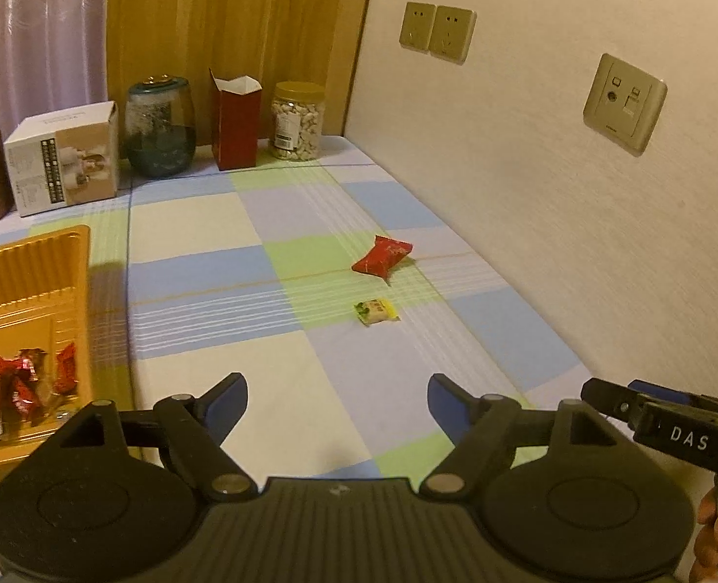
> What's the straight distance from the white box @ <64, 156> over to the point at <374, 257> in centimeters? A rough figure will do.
48 centimetres
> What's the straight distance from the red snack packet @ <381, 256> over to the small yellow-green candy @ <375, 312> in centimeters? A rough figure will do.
8 centimetres
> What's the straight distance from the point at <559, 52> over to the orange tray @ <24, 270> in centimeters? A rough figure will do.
67 centimetres
